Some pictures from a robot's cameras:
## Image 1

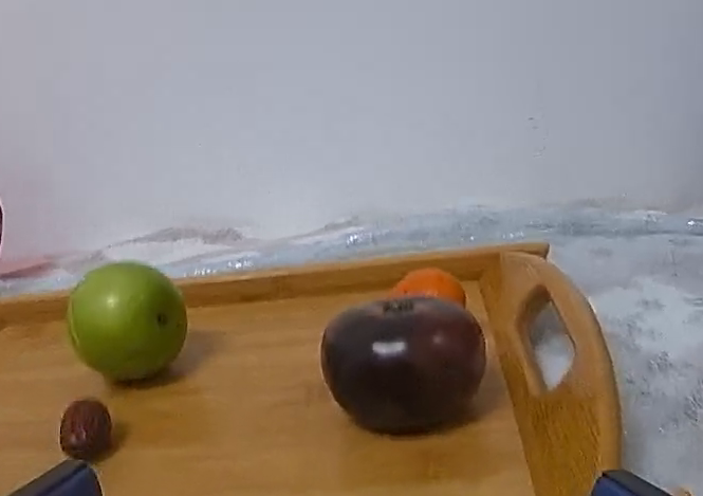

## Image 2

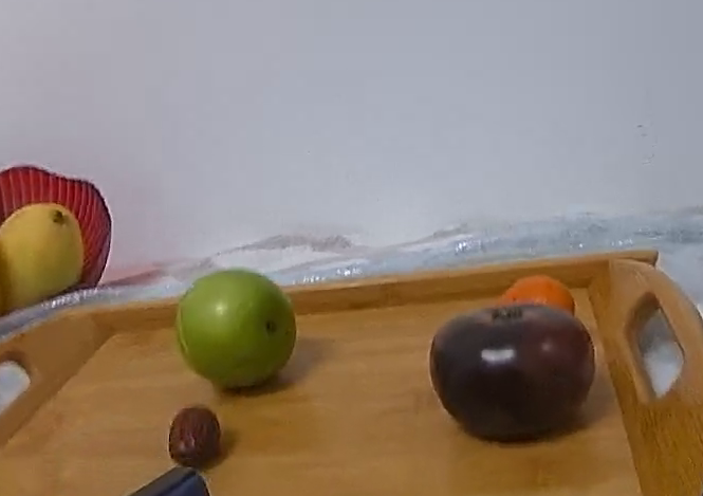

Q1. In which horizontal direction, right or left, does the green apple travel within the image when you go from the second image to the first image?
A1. left

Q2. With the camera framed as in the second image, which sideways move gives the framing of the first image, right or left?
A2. right

